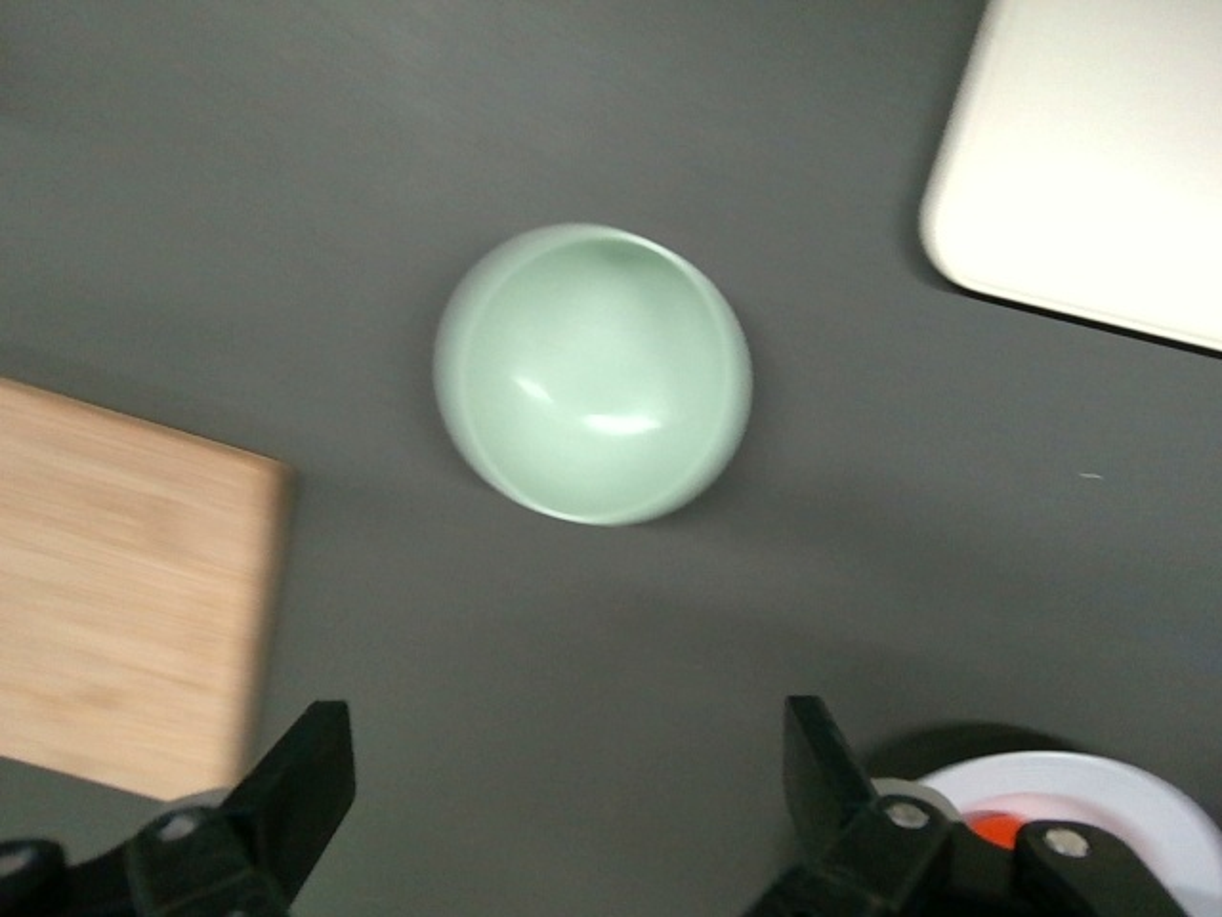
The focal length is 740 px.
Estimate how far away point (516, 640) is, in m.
0.43
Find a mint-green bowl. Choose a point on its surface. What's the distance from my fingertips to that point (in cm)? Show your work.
Where the fingertips would meet: at (570, 746), depth ≈ 16.4 cm
Mint-green bowl: at (592, 367), depth ≈ 38.7 cm
Forward = object depth - fingertip depth = 38.7 - 16.4 = 22.3 cm
Right of the fingertips ≈ -0.2 cm
Down from the fingertips ≈ -11.4 cm
Total distance = sqrt(forward^2 + right^2 + down^2) = sqrt(22.3^2 + (-0.2)^2 + (-11.4)^2) = 25.0 cm
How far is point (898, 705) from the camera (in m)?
0.43
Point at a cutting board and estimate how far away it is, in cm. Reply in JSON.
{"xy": [138, 526], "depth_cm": 41.8}
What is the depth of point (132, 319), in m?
0.40
